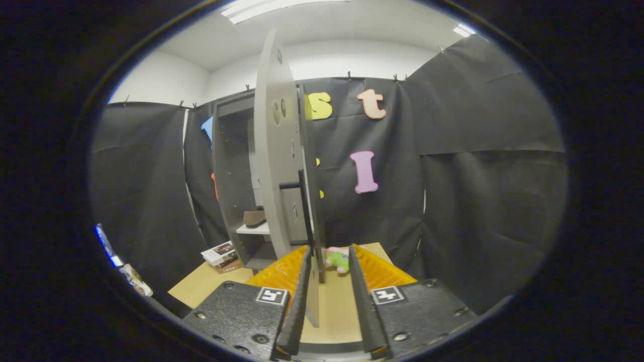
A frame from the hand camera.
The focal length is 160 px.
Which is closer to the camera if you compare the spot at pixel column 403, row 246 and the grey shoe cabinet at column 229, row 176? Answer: grey shoe cabinet at column 229, row 176
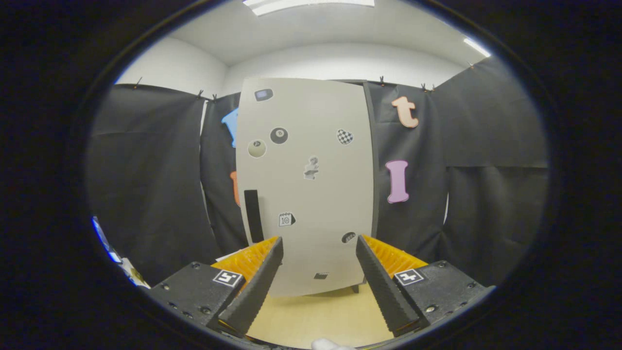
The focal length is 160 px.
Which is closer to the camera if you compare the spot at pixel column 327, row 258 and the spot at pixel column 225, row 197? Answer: spot at pixel column 327, row 258
